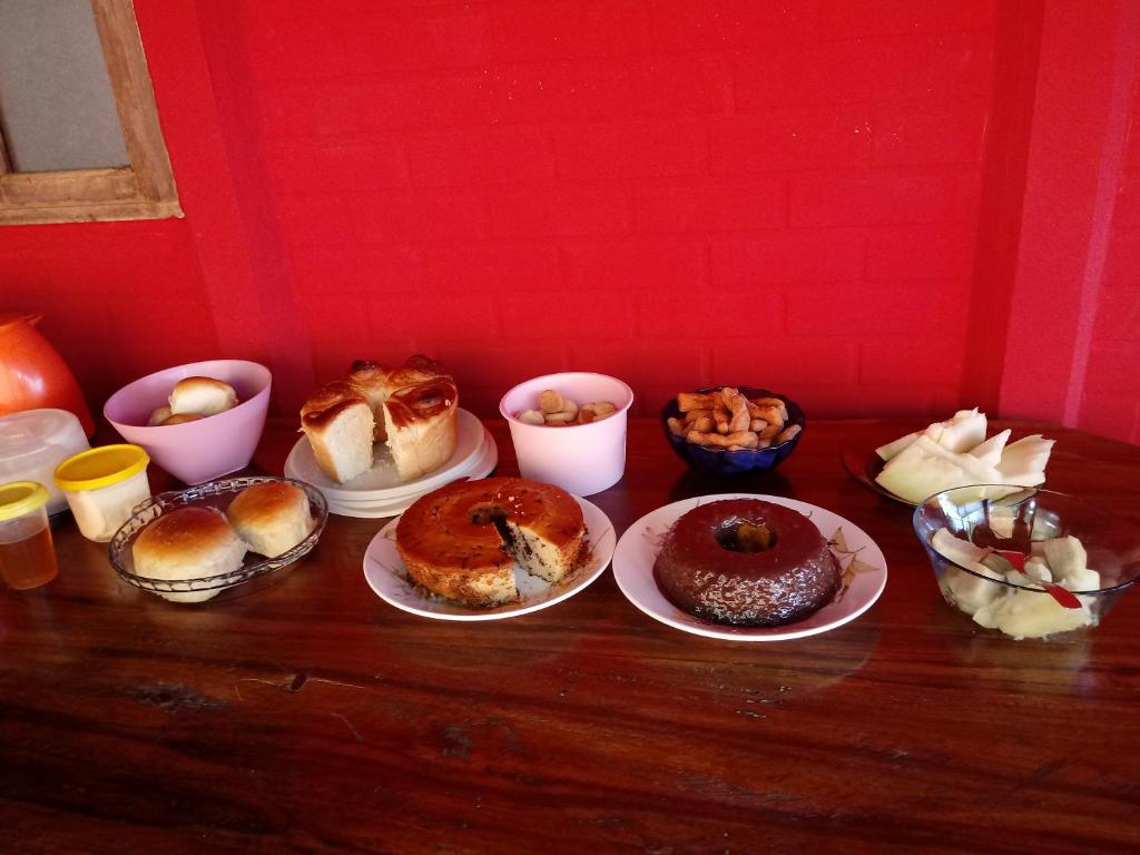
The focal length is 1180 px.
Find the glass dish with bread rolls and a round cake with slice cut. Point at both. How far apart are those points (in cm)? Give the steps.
Glass dish with bread rolls: pixel (219, 538), depth ≈ 144.7 cm
Round cake with slice cut: pixel (489, 537), depth ≈ 139.0 cm
Gap across the image ≈ 33.5 cm
Depth gap = 144.7 - 139.0 = 5.7 cm
Distance = sqrt(gap across the image^2 + depth gap^2) = sqrt(33.5^2 + 5.7^2) = 34.0 cm
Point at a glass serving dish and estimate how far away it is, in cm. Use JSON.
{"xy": [219, 582], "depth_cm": 143.1}
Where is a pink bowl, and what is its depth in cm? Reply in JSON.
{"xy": [202, 434], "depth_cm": 166.4}
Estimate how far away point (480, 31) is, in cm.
170.3
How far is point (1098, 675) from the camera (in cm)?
123.0
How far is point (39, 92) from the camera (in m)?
1.85
